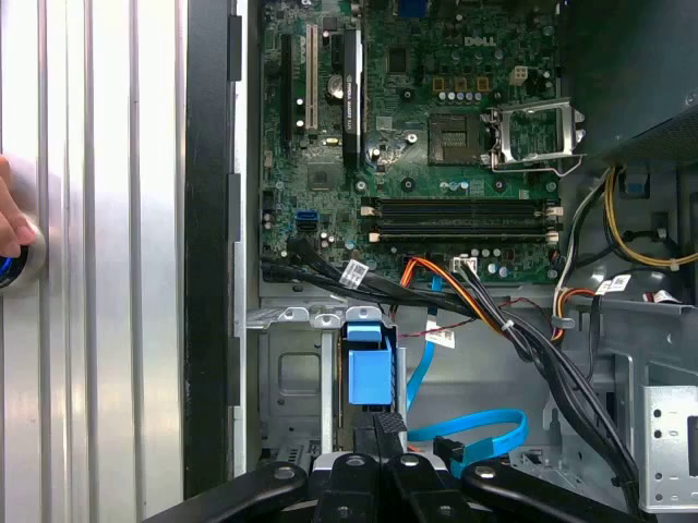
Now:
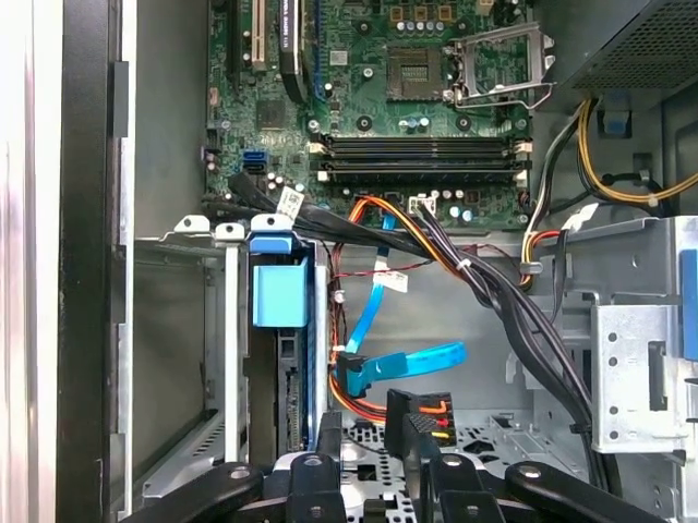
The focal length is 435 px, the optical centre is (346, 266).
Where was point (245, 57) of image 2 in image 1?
[299, 123]
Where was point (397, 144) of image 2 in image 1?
[439, 205]
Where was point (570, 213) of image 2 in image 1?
[595, 267]
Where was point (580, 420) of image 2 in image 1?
[622, 475]
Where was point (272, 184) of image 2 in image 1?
[324, 243]
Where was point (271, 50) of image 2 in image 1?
[321, 115]
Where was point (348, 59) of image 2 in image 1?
[393, 124]
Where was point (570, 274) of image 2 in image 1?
[603, 332]
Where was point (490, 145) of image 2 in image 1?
[523, 207]
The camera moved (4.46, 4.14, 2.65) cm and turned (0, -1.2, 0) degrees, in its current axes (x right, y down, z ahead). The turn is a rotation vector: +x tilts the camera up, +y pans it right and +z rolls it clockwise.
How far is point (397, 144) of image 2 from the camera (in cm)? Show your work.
Same point in image 1: (439, 205)
Lens distortion: small
With the camera's turn undone = (439, 205) rotated by (0, 1.2, 0) degrees = (449, 205)
Parallax in y = 205 - 144 = 61 px
Pixels from centre = 205 - 266 = -61 px
Depth = (focal length * move down - pixels from centre * move ahead) / parallax = (435 * 4.14 - (-61) * 2.65) / 61 = (1800.9 - (-161.65)) / 61 = 1962.55 / 61 = 32.2 cm
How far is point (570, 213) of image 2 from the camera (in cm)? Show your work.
Same point in image 1: (595, 267)
Lens distortion: small
With the camera's turn undone = (595, 267) rotated by (0, 1.2, 0) degrees = (607, 267)
Parallax in y = 267 - 213 = 54 px
Pixels from centre = 267 - 266 = 1 px
Depth = (focal length * move down - pixels from centre * move ahead) / parallax = (435 * 4.14 - 1 * 2.65) / 54 = (1800.9 - 2.65) / 54 = 1798.25 / 54 = 33.3 cm
